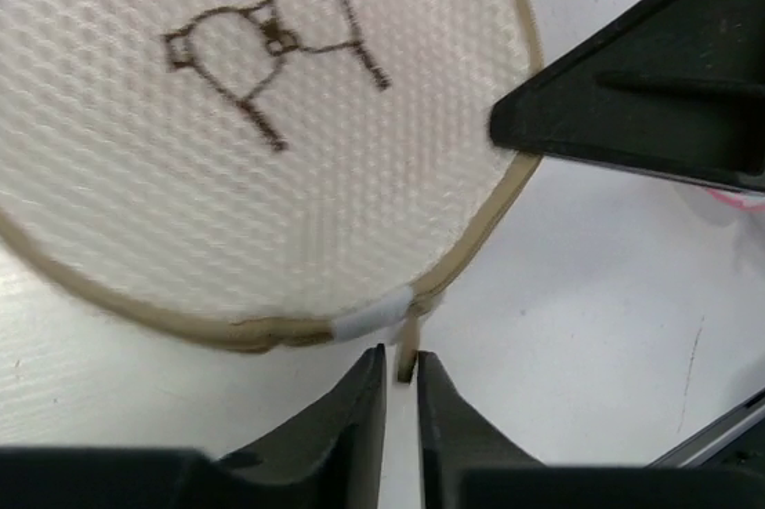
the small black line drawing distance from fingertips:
3.8 inches
